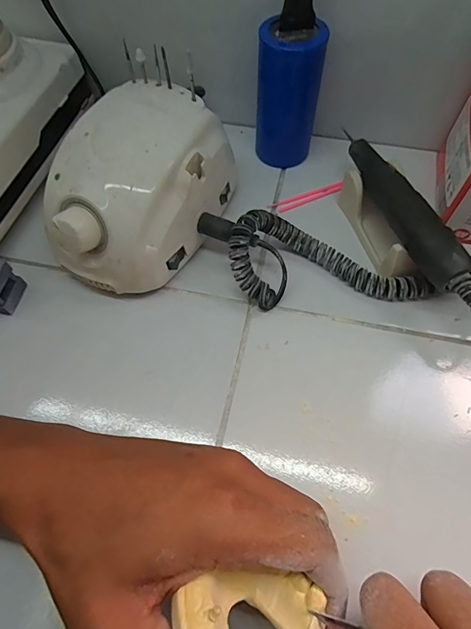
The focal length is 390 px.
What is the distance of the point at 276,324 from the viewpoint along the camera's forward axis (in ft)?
0.919

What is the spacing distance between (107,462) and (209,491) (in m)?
0.052

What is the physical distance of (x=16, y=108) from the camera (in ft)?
0.928

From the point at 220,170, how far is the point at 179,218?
5.6 centimetres

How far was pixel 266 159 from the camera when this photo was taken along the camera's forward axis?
34.5 centimetres

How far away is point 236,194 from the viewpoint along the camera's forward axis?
1.090 ft

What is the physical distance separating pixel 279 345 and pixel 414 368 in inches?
3.71

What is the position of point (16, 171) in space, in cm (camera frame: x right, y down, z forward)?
(-16.5, -10.8, 29.2)

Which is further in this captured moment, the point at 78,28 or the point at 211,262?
the point at 78,28

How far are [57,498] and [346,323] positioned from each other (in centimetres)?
20.7

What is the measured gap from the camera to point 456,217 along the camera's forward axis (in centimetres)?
28.5

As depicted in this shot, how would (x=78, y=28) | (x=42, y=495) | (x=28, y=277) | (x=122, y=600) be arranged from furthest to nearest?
(x=78, y=28), (x=28, y=277), (x=42, y=495), (x=122, y=600)

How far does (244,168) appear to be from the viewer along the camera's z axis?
344 mm

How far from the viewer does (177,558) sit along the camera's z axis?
0.153 metres

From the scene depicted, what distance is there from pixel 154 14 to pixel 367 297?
395 mm

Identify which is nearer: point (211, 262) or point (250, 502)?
point (250, 502)

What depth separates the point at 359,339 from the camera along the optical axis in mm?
277

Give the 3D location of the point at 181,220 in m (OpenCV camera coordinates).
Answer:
(-0.037, -0.065, 0.268)

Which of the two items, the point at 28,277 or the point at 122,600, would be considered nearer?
the point at 122,600

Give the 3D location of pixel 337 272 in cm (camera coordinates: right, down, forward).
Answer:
(7.5, -3.1, 28.7)

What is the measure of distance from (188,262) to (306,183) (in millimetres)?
135

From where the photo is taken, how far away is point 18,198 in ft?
0.989

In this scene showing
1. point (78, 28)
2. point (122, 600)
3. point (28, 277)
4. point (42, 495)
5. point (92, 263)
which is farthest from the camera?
point (78, 28)
